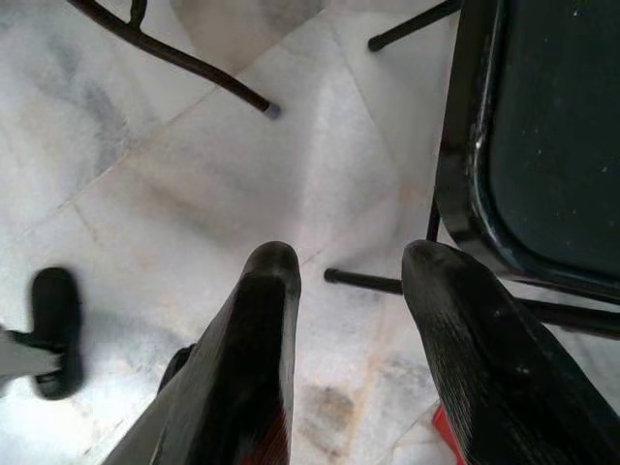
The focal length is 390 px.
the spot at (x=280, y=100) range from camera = 26.2 inches
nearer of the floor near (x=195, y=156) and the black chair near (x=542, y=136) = The black chair
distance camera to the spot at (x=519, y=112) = 9.5 inches
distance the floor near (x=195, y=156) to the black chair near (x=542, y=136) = 20.8 inches
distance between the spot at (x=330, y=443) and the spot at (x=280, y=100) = 22.9 inches
